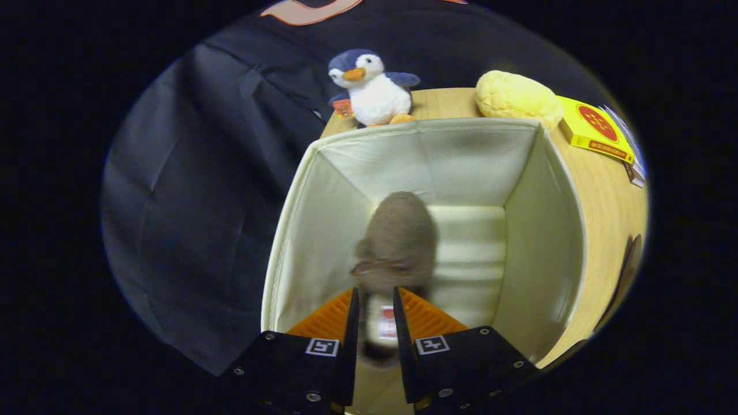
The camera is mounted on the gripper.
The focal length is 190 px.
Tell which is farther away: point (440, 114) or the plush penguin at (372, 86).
point (440, 114)

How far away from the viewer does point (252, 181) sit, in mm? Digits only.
616

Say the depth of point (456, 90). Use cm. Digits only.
34.4

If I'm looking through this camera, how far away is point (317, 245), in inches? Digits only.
7.0

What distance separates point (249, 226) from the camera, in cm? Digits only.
57.8

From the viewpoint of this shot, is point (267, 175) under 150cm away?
Yes

